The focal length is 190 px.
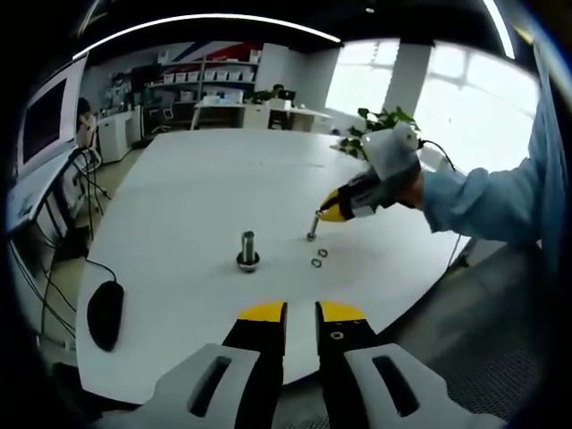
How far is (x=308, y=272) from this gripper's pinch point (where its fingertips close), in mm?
191

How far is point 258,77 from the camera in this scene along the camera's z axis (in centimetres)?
395.5

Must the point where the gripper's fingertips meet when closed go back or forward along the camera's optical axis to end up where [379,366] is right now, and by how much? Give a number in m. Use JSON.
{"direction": "back", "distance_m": 0.075}

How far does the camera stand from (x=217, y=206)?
0.402 meters

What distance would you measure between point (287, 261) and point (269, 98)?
10.825ft

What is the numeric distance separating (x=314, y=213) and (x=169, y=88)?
17.862ft

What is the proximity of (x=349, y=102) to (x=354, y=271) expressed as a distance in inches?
149.61

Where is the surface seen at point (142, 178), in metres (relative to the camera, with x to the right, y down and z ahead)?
(-0.482, -0.121, 0.429)

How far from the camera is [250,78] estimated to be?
3885 mm

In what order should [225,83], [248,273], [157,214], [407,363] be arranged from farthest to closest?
[225,83]
[157,214]
[248,273]
[407,363]

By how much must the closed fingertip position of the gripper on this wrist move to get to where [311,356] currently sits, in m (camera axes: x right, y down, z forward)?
(0.019, 0.127, 0.070)

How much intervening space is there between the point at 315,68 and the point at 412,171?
529.1cm

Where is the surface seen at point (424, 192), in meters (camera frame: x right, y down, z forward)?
(0.181, -0.036, 0.225)

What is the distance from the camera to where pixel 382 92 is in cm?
245.1

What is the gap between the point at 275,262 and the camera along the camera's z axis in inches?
12.34

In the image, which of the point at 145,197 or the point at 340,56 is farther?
the point at 340,56

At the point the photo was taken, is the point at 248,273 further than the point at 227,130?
No

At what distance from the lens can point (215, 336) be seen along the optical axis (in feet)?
0.621

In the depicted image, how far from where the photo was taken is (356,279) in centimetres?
31.3

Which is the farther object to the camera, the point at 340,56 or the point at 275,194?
the point at 340,56

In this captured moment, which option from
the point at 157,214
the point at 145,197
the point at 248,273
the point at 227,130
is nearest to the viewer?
the point at 248,273

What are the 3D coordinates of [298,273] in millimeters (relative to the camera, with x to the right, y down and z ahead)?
(1, 92, 304)

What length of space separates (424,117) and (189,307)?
9.554 feet

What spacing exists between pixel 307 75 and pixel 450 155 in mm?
4367

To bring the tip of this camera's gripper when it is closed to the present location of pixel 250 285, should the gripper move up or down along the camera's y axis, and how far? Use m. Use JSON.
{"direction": "down", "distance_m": 0.052}

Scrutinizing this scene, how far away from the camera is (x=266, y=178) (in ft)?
1.809

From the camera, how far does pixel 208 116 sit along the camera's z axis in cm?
390.2
